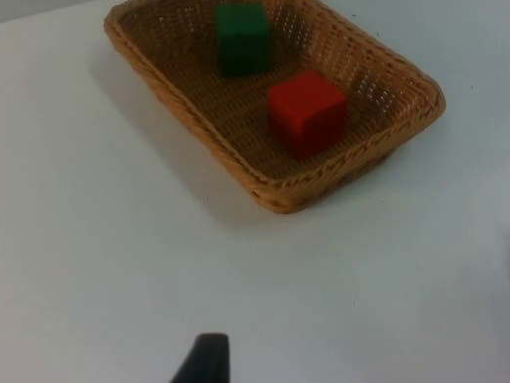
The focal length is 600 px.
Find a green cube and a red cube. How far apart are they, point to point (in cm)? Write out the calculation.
Green cube: pixel (243, 28), depth ≈ 57.2 cm
Red cube: pixel (306, 105), depth ≈ 50.4 cm
Difference in the image plane ≈ 9.9 cm
Depth difference = 57.2 − 50.4 = 6.8 cm
Total distance = √(difference in the image plane² + depth difference²) = √(9.9² + 6.8²) = 12.0 cm
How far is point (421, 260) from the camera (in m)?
0.48
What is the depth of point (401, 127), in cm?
48.2
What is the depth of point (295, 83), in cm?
52.2
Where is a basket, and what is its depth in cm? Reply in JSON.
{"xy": [164, 29], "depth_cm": 61.7}
